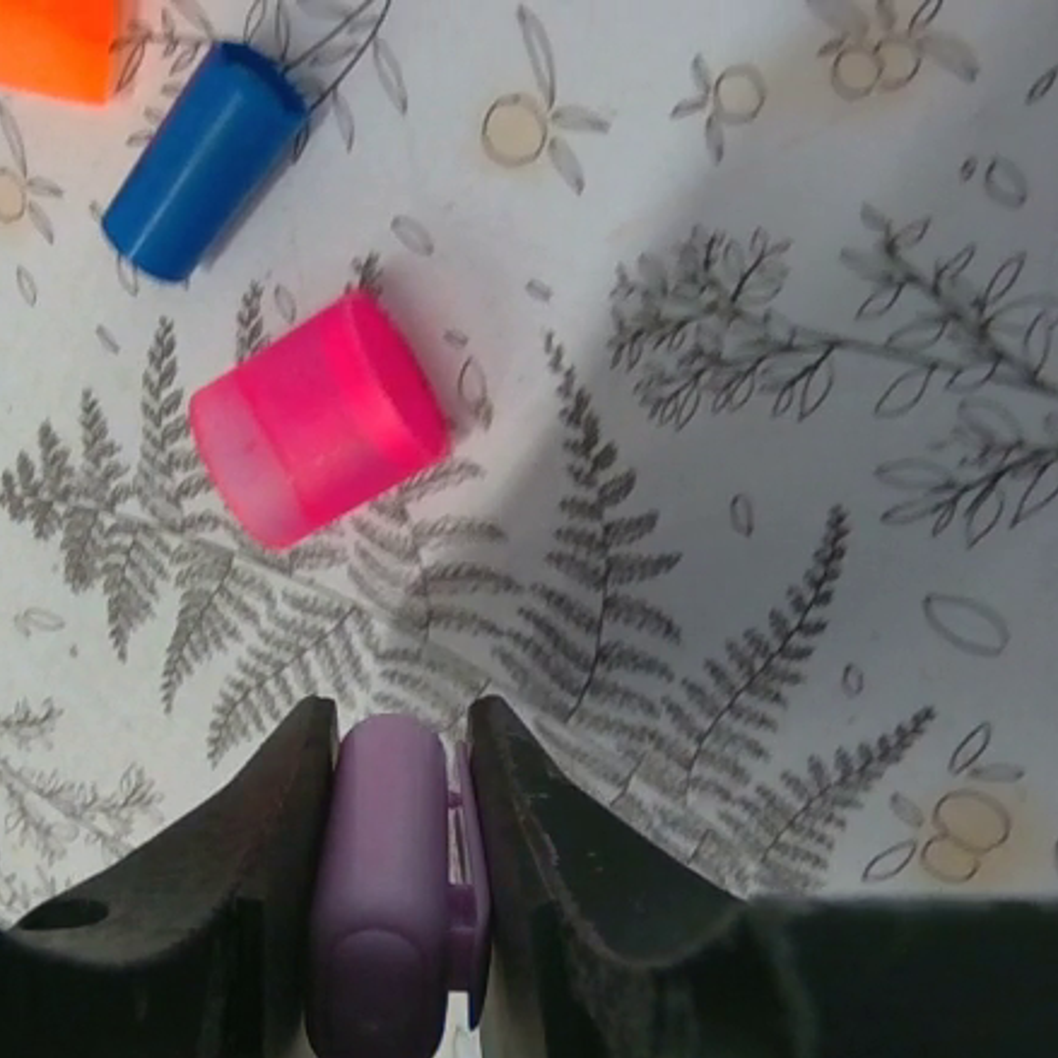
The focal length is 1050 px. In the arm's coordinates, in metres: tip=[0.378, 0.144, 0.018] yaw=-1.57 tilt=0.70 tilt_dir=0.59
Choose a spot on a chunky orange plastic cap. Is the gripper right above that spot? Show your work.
Chunky orange plastic cap: at (3, 49)
Where the gripper would land: (442, 682)
Error right in the picture ≈ -0.064 m
Error up in the picture ≈ 0.093 m
Picture right, in the arm's axes = (cos(yaw), sin(yaw)) = (cos(-1.57), sin(-1.57)) = (0.001, -1.000)
Picture up, in the arm's axes = (-sin(yaw), cos(yaw)) = (1.000, 0.001)
Move = error right × picture right + error up × picture up = -0.064 × (0.001, -1.000) + 0.093 × (1.000, 0.001) = (0.093, 0.064) m
Goal = tip + move = (0.378, 0.144) + (0.093, 0.064) = (0.471, 0.208) m
Length of the move = √(0.093² + 0.064²) = 0.113 m
Lined up (within 0.02 m)? 0.113 ≥ 0.02, so no
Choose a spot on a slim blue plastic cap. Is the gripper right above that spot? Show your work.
Slim blue plastic cap: at (230, 126)
Where the gripper would land: (442, 682)
Error right in the picture ≈ -0.024 m
Error up in the picture ≈ 0.080 m
Picture right, in the arm's axes = (cos(yaw), sin(yaw)) = (cos(-1.57), sin(-1.57)) = (0.001, -1.000)
Picture up, in the arm's axes = (-sin(yaw), cos(yaw)) = (1.000, 0.001)
Move = error right × picture right + error up × picture up = -0.024 × (0.001, -1.000) + 0.080 × (1.000, 0.001) = (0.080, 0.024) m
Goal = tip + move = (0.378, 0.144) + (0.080, 0.024) = (0.458, 0.168) m
Length of the move = √(0.080² + 0.024²) = 0.084 m
Lined up (within 0.02 m)? 0.084 ≥ 0.02, so no
